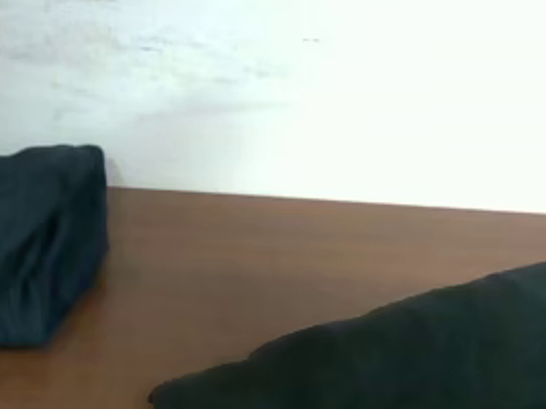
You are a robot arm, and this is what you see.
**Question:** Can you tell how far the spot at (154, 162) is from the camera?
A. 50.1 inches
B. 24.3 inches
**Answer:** B

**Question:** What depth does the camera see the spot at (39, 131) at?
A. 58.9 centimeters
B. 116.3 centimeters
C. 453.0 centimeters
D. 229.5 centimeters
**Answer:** A

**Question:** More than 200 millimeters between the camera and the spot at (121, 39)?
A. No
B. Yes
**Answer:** B

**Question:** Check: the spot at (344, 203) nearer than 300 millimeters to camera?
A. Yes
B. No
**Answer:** B

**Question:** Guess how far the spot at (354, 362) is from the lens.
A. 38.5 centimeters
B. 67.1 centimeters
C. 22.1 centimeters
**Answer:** A

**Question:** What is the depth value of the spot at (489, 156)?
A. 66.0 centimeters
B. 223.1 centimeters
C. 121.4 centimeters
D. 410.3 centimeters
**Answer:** A

